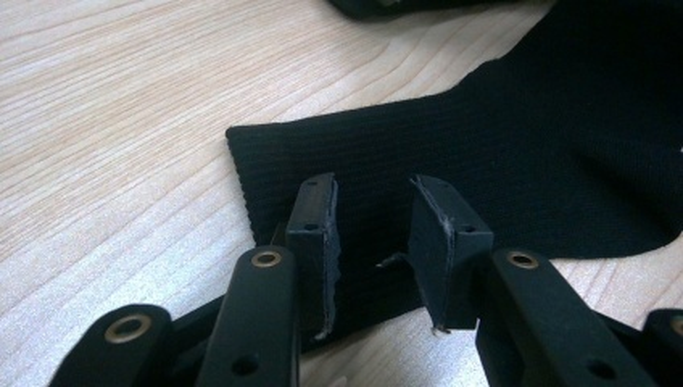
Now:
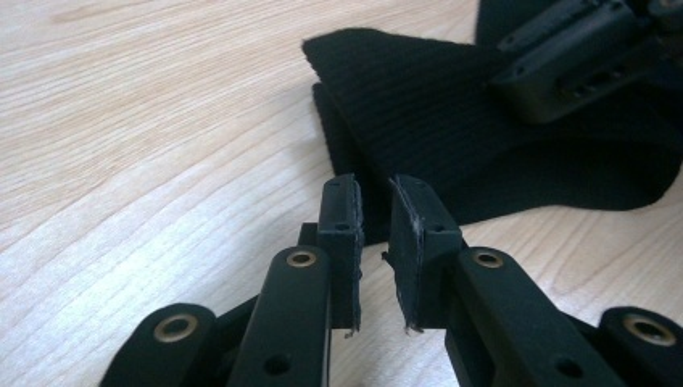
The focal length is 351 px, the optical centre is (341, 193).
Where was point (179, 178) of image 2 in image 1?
[90, 258]
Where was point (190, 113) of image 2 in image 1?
[106, 168]
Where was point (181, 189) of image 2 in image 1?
[92, 273]
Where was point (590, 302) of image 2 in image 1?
hidden
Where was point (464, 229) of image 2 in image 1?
hidden
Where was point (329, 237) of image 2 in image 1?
on the gripper
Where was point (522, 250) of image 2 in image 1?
hidden
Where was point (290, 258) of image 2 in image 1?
on the gripper
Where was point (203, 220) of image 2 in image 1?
hidden
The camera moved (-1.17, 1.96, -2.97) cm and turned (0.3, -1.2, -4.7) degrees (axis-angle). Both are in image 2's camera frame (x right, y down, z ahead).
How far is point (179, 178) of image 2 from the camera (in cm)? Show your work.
Match in image 1: (90, 258)
Lens distortion: small
Corrected for the turn = (90, 258) rotated by (-0.3, 1.2, 4.7) degrees = (96, 239)
Parallax in x = 96 - 179 = -83 px
Pixels from centre = 96 - 341 = -245 px
Depth = (focal length × move right - pixels from centre × move ahead) / parallax = (351 × (-1.17) - (-245) × (-2.97)) / (-83) = (-410.67 - 727.65) / (-83) = -1138.32 / (-83) = 13.7 cm
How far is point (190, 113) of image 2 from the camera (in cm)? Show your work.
Match in image 1: (106, 168)
Lens distortion: small
Corrected for the turn = (106, 168) rotated by (-0.3, 1.2, 4.7) degrees = (119, 152)
Parallax in x = 119 - 190 = -71 px
Pixels from centre = 119 - 341 = -222 px
Depth = (focal length × move right - pixels from centre × move ahead) / parallax = (351 × (-1.17) - (-222) × (-2.97)) / (-71) = (-410.67 - 659.34) / (-71) = -1070.01 / (-71) = 15.1 cm
